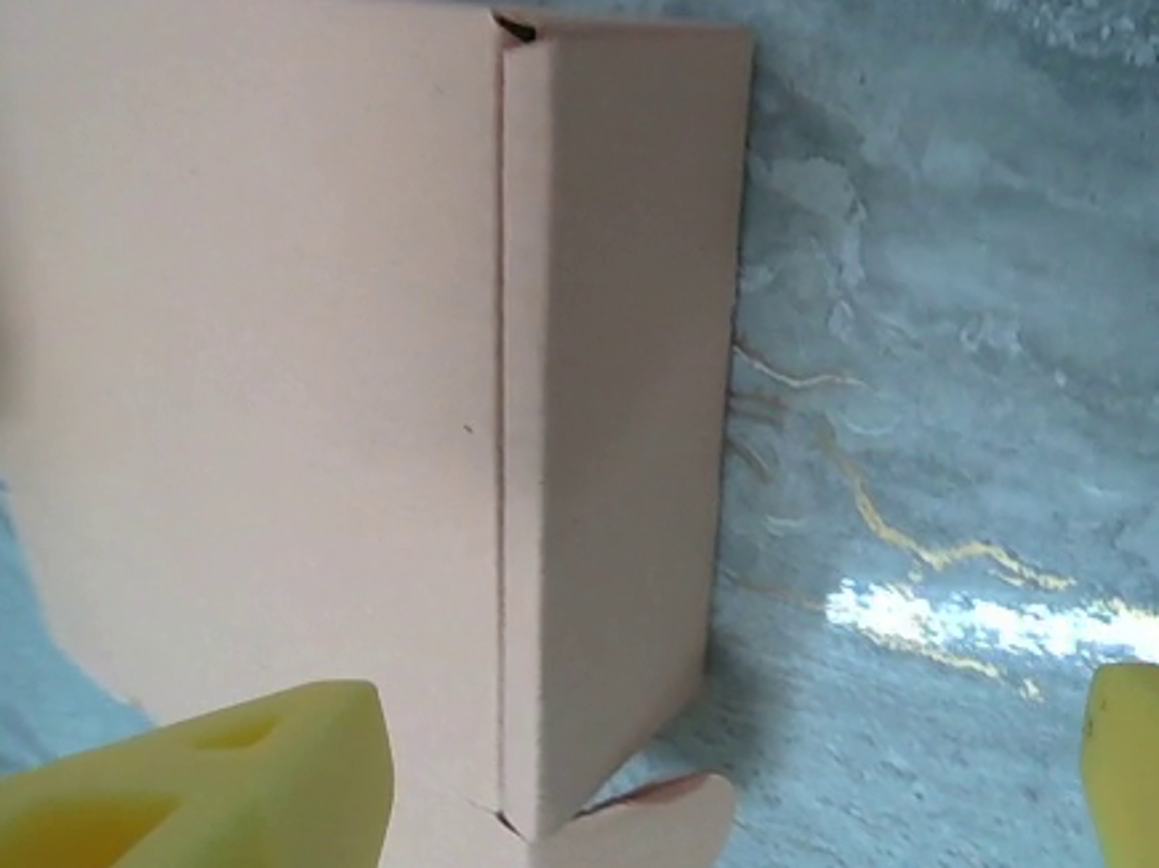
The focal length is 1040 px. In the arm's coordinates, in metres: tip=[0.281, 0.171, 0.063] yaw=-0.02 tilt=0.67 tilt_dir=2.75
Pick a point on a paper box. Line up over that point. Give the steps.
Paper box: pixel (350, 283)
Spot straight below the gripper: (964, 531)
Gap right in the image ≈ -0.060 m
Gap up in the image ≈ 0.034 m
Image right, in the arm's axes = (cos(yaw), sin(yaw)) = (cos(-0.02), sin(-0.02)) = (1.000, -0.020)
Image up, in the arm's axes = (-sin(yaw), cos(yaw)) = (0.020, 1.000)
Move = gap right × image right + gap up × image up = -0.060 × (1.000, -0.020) + 0.034 × (0.020, 1.000) = (-0.059, 0.035) m
Target = tip + move = (0.281, 0.171) + (-0.059, 0.035) = (0.222, 0.206) m
Length of the move = √((-0.059)² + 0.035²) = 0.069 m
Lined up before moving (within 0.02 m)? 0.069 ≥ 0.02, so no
